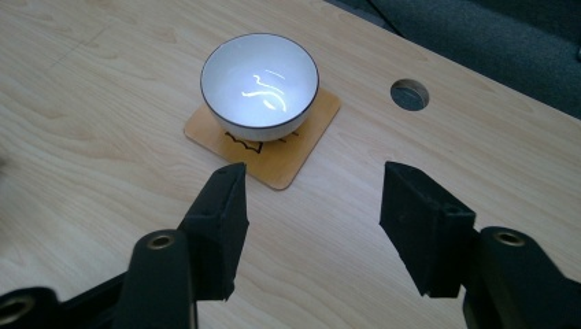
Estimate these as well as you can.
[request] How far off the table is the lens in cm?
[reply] 30.4 centimeters
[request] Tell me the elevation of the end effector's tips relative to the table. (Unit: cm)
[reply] 19.9 centimeters
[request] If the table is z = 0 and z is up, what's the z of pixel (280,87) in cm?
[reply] 6.5 centimeters
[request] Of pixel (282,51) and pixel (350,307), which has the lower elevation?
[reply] Pixel (350,307)
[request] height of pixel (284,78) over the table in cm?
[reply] 6.6 centimeters
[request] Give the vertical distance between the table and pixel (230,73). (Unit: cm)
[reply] 6.8 centimeters
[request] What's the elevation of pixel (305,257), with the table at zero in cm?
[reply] 0.0 centimeters
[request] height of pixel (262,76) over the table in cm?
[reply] 6.6 centimeters
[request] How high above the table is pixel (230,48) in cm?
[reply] 7.2 centimeters
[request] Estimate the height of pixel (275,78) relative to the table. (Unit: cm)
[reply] 6.6 centimeters
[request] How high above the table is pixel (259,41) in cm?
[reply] 7.0 centimeters
